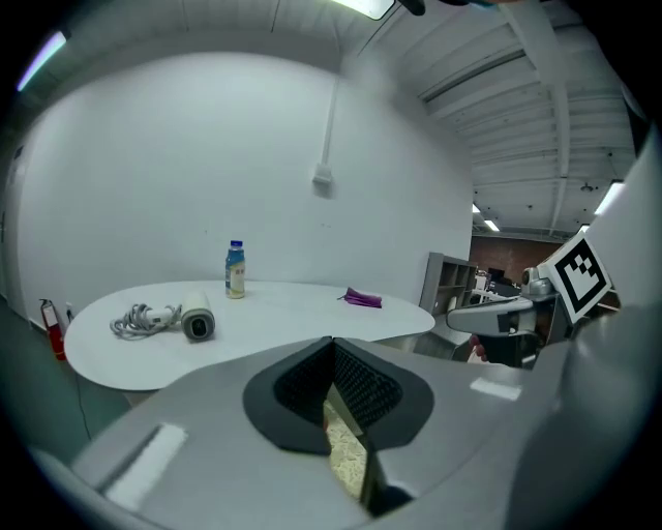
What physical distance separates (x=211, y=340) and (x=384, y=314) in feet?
1.743

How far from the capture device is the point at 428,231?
1.207m

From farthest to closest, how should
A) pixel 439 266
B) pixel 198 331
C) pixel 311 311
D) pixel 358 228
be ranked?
pixel 439 266 > pixel 358 228 > pixel 311 311 > pixel 198 331

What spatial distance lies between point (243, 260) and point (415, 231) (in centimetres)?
118.0

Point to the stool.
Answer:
(348, 455)

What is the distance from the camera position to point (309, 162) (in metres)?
0.744

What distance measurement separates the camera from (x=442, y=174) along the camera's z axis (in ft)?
4.034

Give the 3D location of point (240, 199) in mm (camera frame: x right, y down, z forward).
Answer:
(-425, -299, 643)

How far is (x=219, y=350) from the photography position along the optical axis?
0.787ft

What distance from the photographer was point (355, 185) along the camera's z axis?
2.851 feet

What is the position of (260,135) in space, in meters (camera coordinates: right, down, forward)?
(-0.359, -0.648, 0.619)

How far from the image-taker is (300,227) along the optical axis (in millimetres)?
779

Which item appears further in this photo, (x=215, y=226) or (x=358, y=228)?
(x=358, y=228)

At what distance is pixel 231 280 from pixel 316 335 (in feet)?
1.110

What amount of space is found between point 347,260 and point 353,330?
1.798ft

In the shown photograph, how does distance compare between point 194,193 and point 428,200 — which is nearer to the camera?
point 194,193

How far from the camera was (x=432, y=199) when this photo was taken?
1190 millimetres

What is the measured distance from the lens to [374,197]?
0.936m
